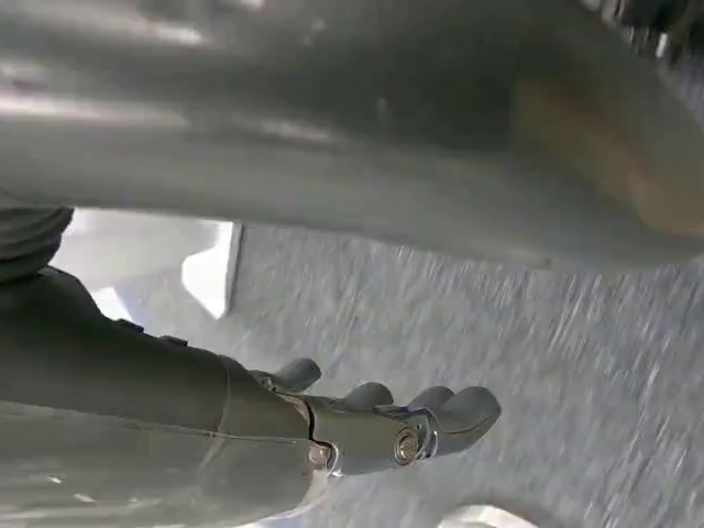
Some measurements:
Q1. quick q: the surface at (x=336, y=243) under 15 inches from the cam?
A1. nope

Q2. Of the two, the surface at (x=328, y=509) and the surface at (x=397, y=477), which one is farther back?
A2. the surface at (x=328, y=509)

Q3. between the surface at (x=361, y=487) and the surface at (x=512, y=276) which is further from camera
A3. the surface at (x=361, y=487)

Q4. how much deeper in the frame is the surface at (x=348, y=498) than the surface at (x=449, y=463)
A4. 6.7 inches

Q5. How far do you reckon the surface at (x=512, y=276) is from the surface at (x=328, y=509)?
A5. 23.2 inches

